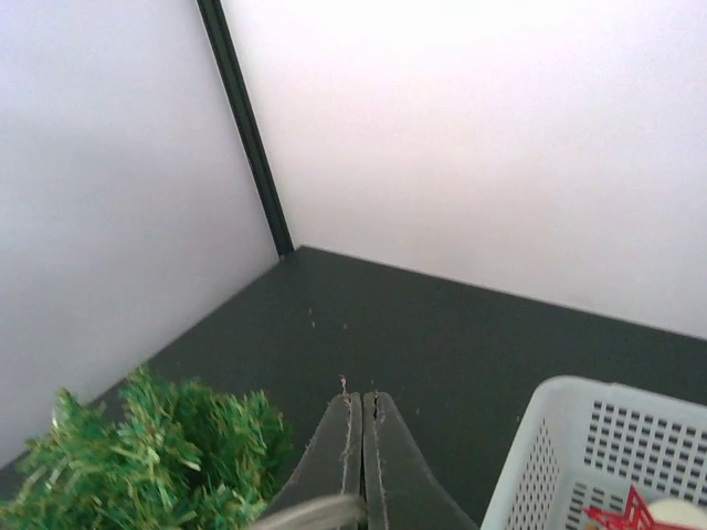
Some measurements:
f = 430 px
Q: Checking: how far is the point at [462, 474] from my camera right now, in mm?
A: Around 476mm.
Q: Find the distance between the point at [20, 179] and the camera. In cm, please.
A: 60.9cm from the camera.
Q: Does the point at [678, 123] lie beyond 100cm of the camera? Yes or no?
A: No
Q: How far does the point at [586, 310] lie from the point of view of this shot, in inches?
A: Around 25.5in.
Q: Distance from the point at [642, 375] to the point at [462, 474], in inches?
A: 10.5in or so.
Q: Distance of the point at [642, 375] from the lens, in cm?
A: I'd estimate 53.5cm.
